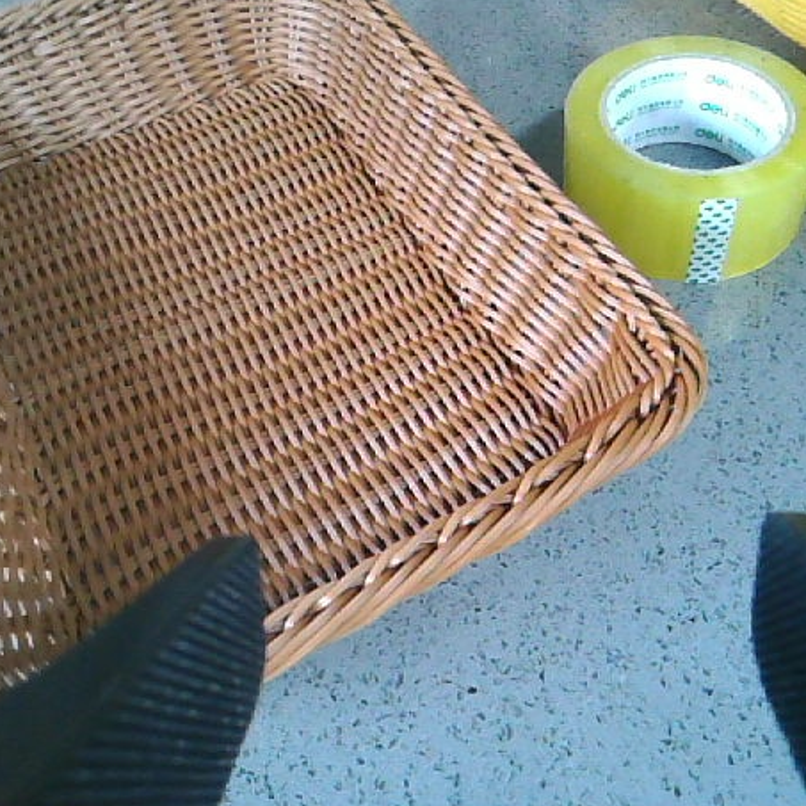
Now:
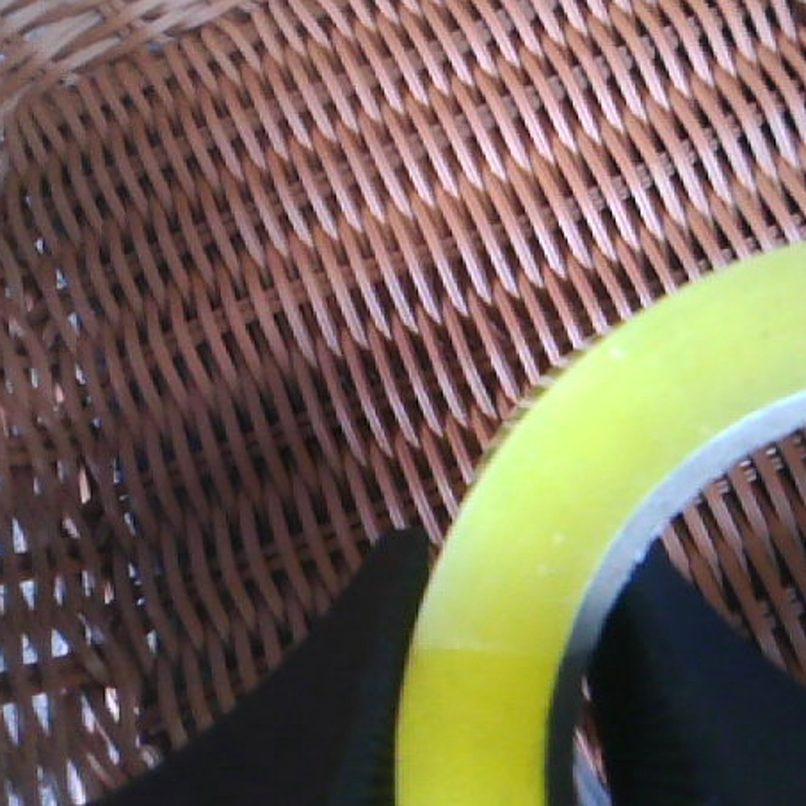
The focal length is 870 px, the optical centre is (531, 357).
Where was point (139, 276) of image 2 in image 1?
[21, 249]
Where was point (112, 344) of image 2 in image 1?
[3, 275]
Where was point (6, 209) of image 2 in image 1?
out of view
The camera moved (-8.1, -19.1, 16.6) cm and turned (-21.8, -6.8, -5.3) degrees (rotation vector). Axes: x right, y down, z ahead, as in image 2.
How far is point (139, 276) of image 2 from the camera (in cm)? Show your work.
Match in image 1: (21, 249)
Lens distortion: small
Without the rotation = (21, 249) rotated by (21.8, 6.8, 5.3) degrees = (122, -152)
Parallax in y = -152 - 276 = -428 px
Pixels from centre = -152 - 357 = -509 px
Depth = (focal length * move down - pixels from centre * move ahead) / parallax = (870 * (-19.1) - (-509) * 16.6) / (-428) = (-16617 - (-8449.4)) / (-428) = -8167.6 / (-428) = 19.1 cm
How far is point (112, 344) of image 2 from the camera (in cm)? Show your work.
Match in image 1: (3, 275)
Lens distortion: small
Without the rotation = (3, 275) rotated by (21.8, 6.8, 5.3) degrees = (107, -121)
Parallax in y = -121 - 344 = -465 px
Pixels from centre = -121 - 357 = -478 px
Depth = (focal length * move down - pixels from centre * move ahead) / parallax = (870 * (-19.1) - (-478) * 16.6) / (-465) = (-16617 - (-7934.8)) / (-465) = -8682.2 / (-465) = 18.7 cm
